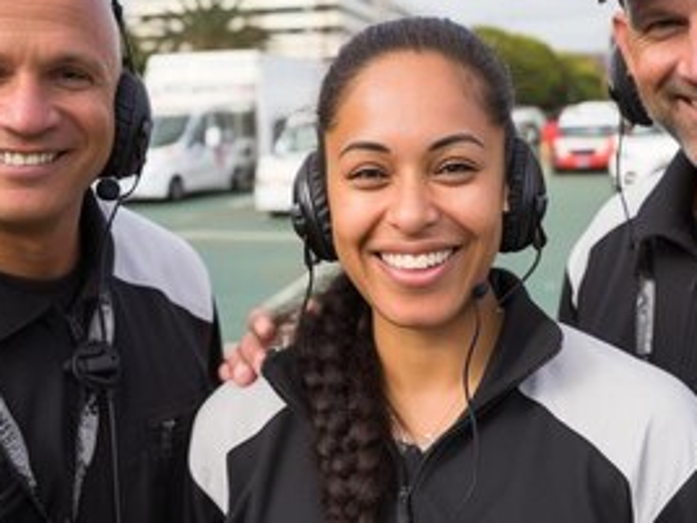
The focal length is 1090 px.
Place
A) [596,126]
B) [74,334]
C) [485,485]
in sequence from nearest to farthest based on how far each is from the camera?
[485,485]
[74,334]
[596,126]

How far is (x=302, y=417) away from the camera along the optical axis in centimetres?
193

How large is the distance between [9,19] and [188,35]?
175 ft

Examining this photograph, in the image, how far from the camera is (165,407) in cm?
224

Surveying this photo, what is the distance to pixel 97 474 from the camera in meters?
2.08

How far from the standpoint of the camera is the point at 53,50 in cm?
207

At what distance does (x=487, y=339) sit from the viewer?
1.98m

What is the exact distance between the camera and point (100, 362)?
2062 millimetres

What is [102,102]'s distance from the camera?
217 cm

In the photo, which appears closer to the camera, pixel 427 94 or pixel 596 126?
pixel 427 94

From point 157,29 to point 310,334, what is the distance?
67416 mm

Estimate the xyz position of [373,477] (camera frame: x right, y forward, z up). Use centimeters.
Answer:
(4, 178, -35)

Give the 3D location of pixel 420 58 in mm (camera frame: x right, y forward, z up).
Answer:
(123, 1863, 348)

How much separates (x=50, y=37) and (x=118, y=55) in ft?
0.84

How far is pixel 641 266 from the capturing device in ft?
7.43

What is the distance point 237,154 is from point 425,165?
23.8 m

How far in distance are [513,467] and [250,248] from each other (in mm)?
13726

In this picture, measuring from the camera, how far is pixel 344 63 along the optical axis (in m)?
1.93

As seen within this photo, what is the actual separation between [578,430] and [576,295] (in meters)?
0.88

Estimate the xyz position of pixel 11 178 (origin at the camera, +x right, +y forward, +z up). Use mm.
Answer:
(-629, 2059, 156)

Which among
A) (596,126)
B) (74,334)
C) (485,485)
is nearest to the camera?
(485,485)

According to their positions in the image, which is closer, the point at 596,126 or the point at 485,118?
the point at 485,118
